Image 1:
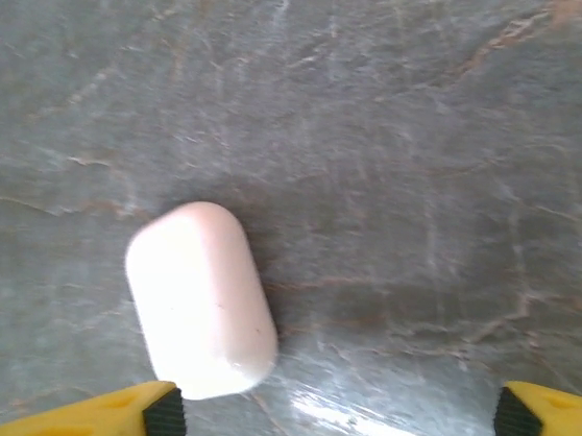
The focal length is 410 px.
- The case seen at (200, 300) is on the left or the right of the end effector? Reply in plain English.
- Should be left.
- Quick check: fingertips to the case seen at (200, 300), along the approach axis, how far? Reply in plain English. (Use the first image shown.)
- About 3.0 centimeters.
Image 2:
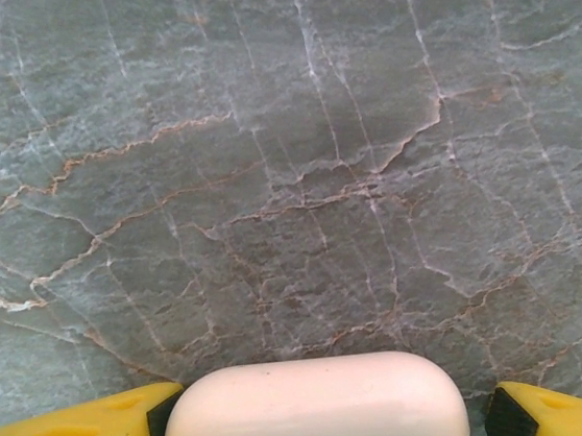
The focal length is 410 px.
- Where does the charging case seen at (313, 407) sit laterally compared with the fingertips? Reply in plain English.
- That's 0.5 centimeters to the left.
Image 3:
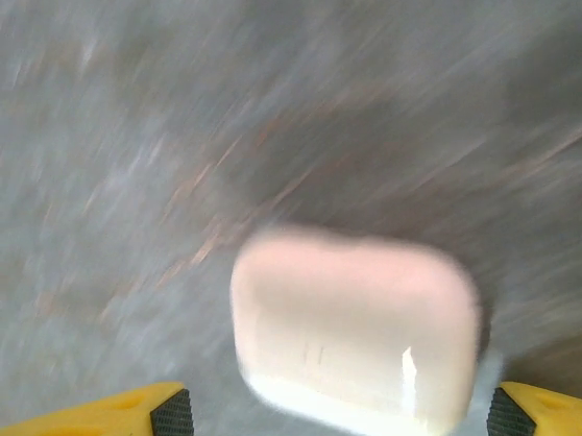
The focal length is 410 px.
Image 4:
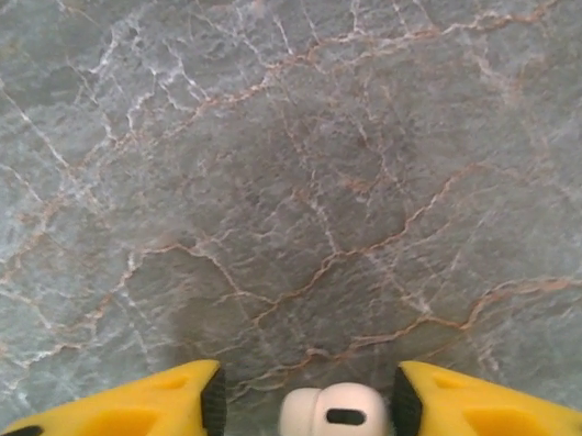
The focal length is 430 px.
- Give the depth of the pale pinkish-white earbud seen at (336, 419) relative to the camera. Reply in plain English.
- Approximately 8.5 centimeters.
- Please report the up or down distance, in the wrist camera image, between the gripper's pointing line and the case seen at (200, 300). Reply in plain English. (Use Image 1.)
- A correction of 0.7 centimeters up.
